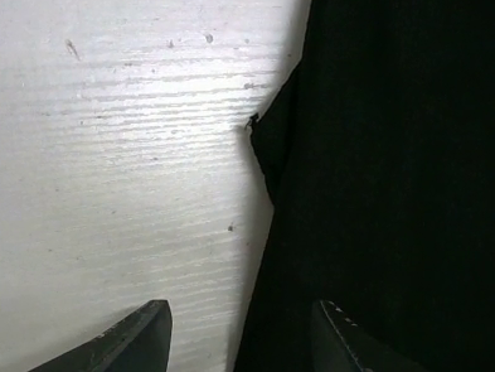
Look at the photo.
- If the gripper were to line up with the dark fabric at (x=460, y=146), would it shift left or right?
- Right, I think.
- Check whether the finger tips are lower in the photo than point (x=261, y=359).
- No.
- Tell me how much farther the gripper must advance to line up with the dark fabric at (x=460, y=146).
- The dark fabric at (x=460, y=146) is 8.2 centimeters ahead.
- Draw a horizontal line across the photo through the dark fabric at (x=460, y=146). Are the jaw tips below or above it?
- In the photo, the jaw tips are below the dark fabric at (x=460, y=146).
